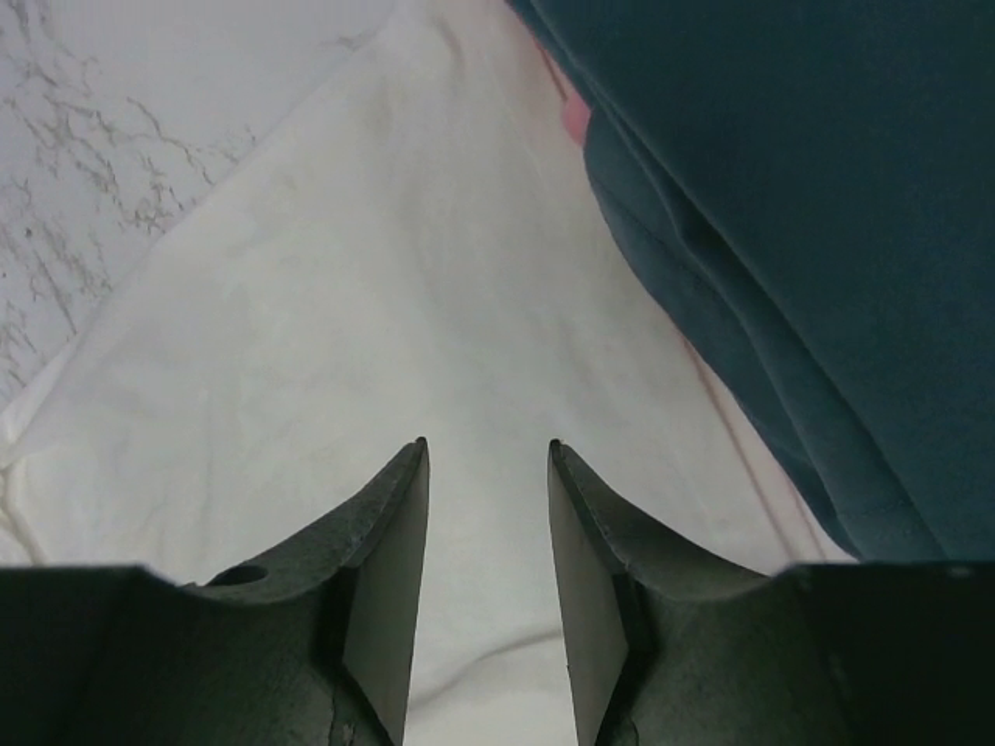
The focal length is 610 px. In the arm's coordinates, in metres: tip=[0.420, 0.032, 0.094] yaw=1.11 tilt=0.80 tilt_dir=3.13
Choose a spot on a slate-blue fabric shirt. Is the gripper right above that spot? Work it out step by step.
Slate-blue fabric shirt: pixel (778, 187)
Where the gripper would land: (578, 399)
Gap right in the image ≈ 0.061 m
Gap up in the image ≈ 0.062 m
Image right, in the arm's axes = (cos(yaw), sin(yaw)) = (cos(1.11), sin(1.11)) = (0.445, 0.896)
Image up, in the arm's axes = (-sin(yaw), cos(yaw)) = (-0.896, 0.445)
Move = gap right · image right + gap up · image up = 0.061 · (0.445, 0.896) + 0.062 · (-0.896, 0.445) = (-0.028, 0.082) m
Goal = tip + move = (0.420, 0.032) + (-0.028, 0.082) = (0.392, 0.114) m
Distance to move = √((-0.028)² + 0.082²) = 0.087 m
Lined up (within 0.02 m)? 0.087 ≥ 0.02, so no
